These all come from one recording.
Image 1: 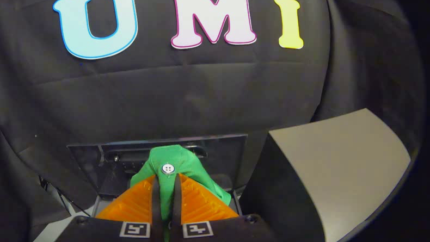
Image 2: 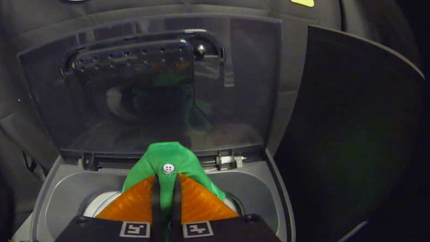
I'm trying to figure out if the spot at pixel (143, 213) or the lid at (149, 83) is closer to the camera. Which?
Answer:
the spot at pixel (143, 213)
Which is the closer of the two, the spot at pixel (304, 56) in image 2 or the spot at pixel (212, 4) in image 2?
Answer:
the spot at pixel (212, 4) in image 2
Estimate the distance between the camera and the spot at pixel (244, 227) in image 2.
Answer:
7.2 cm
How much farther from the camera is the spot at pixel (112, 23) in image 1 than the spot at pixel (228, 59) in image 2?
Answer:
22.8 cm
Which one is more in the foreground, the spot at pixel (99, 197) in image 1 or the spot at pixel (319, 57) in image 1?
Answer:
the spot at pixel (99, 197) in image 1
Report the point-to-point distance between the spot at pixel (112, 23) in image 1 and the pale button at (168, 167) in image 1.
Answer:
56.0 cm
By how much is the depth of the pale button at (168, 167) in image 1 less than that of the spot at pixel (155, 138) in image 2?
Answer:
10.0 cm
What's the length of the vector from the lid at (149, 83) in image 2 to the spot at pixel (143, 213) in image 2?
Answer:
15.4 cm
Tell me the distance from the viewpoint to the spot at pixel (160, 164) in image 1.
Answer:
14.2 cm
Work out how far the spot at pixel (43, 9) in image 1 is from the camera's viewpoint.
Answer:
25.7 cm
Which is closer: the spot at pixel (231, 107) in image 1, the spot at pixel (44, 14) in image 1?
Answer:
the spot at pixel (44, 14) in image 1
